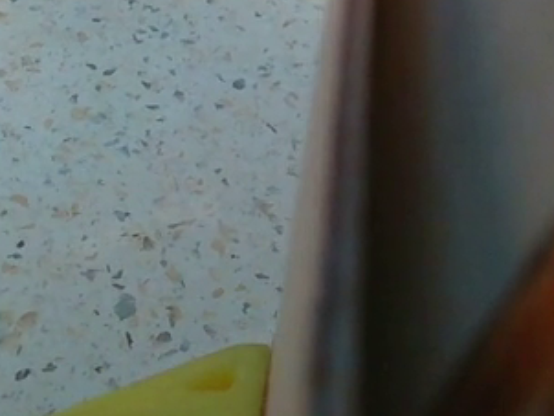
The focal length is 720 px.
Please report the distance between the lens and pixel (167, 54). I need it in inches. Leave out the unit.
7.0
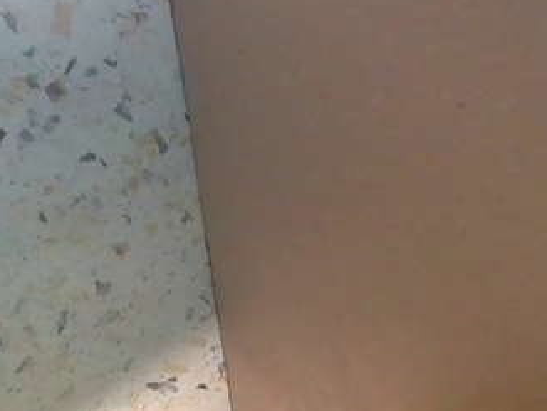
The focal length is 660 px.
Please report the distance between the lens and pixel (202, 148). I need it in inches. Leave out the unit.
4.6
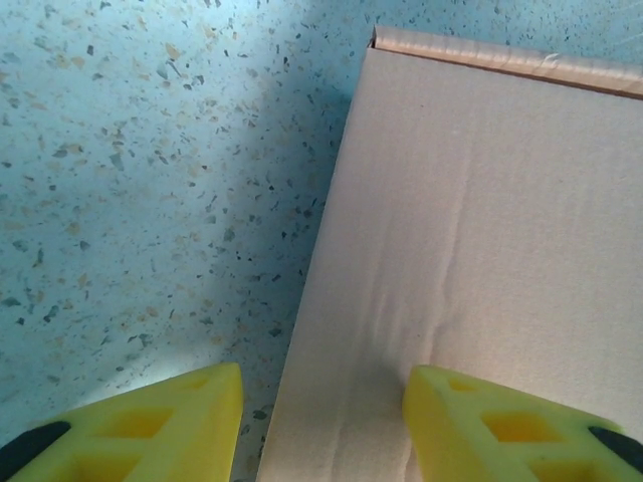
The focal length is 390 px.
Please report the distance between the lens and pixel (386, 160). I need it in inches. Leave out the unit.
4.1
